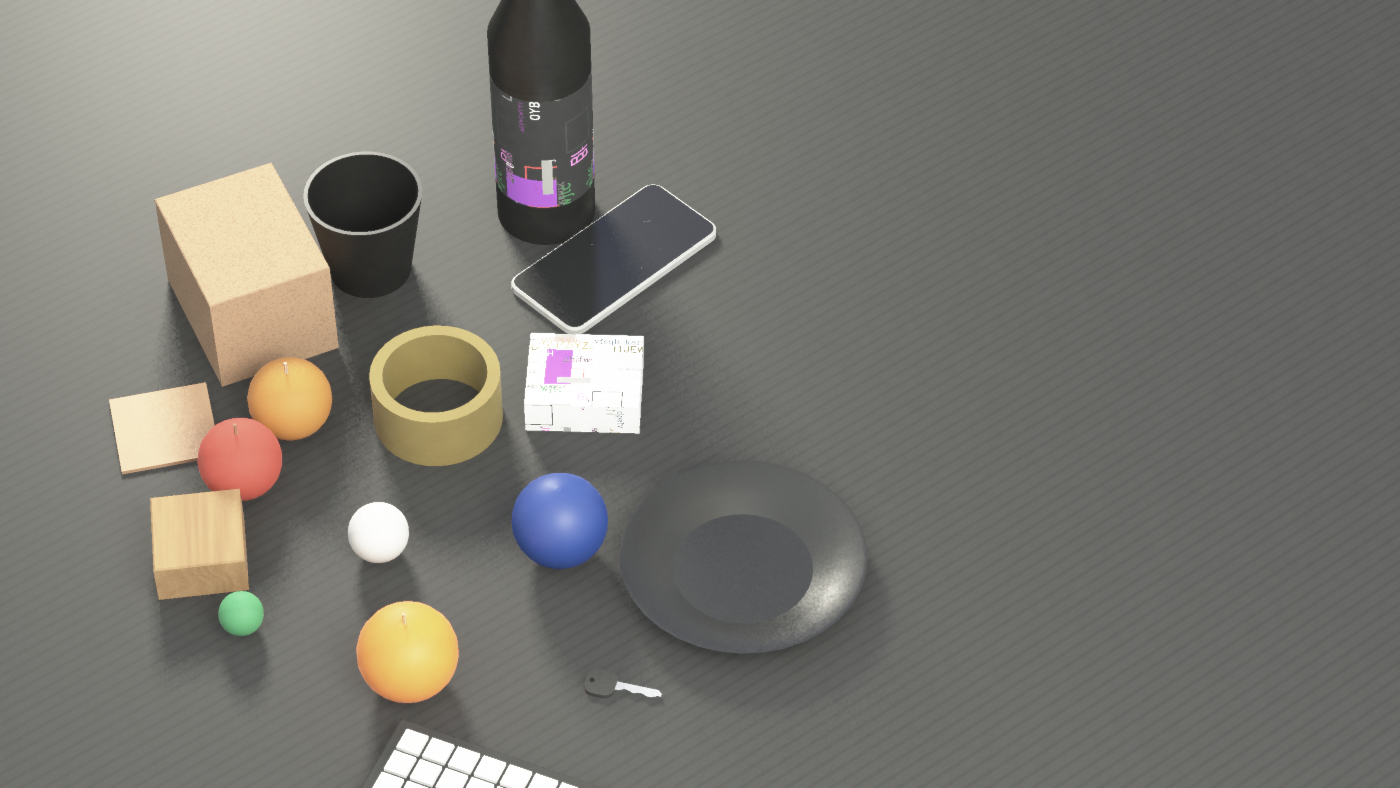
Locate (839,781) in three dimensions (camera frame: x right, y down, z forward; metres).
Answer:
(0.093, 0.259, 2.221)

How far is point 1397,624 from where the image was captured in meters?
2.312

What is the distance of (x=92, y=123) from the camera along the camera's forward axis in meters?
2.643

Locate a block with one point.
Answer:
(199, 544)

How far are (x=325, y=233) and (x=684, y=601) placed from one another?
1.318ft

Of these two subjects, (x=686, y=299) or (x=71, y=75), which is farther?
(x=71, y=75)

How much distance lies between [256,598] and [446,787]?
8.11 inches

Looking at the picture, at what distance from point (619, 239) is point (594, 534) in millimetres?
324

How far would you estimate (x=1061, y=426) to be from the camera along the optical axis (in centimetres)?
243.3

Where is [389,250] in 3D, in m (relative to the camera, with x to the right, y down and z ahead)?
(-0.231, -0.107, 2.473)

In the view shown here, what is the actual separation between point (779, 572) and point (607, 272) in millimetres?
315

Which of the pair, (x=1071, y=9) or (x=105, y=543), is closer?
(x=105, y=543)

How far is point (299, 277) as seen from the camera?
2410mm

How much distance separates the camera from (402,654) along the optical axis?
7.278 feet

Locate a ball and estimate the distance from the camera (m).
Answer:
(241, 613), 2.279 m

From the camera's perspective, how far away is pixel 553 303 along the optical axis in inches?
98.50

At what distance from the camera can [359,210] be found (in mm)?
2535

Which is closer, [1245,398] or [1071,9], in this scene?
[1245,398]

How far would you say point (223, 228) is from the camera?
96.15 inches
